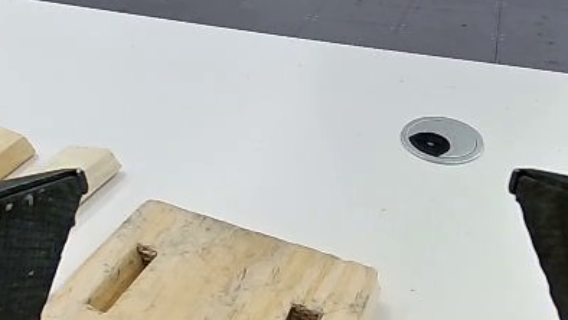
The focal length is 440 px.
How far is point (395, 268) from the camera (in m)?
0.239
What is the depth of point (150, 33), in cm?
49.1
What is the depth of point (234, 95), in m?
0.384
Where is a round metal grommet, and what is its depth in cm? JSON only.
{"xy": [437, 139], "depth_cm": 32.6}
